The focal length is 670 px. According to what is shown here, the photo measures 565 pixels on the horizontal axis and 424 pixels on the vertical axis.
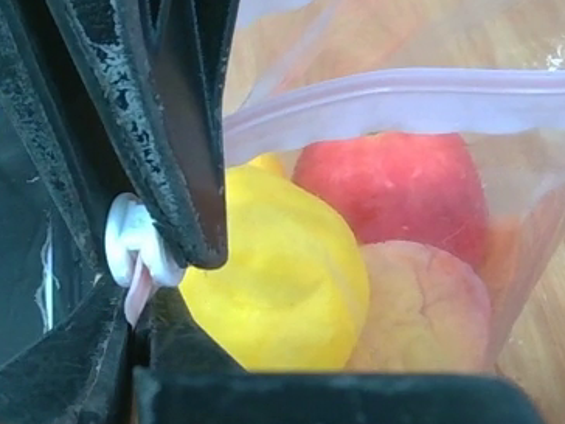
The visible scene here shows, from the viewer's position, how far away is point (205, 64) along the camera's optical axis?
0.11 meters

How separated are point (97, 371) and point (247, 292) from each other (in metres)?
0.09

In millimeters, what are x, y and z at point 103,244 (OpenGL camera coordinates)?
(-29, -5, -104)

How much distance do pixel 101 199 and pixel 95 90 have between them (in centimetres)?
2.0

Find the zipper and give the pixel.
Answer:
(463,98)

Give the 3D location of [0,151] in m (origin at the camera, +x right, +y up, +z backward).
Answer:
(-0.232, 0.050, -0.519)

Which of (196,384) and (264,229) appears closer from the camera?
(196,384)

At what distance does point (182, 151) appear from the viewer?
96mm

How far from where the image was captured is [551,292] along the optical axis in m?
0.42

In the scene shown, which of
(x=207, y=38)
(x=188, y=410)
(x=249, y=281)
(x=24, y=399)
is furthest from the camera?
(x=249, y=281)

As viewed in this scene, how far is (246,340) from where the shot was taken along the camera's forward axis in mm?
167

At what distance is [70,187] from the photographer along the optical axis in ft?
0.32

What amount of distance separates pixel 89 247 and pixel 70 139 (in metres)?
0.02

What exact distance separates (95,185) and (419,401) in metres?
0.07

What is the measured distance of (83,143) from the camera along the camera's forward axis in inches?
3.73

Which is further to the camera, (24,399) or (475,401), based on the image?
(24,399)

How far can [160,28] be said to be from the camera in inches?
3.62

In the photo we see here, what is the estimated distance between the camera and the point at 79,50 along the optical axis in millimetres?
84
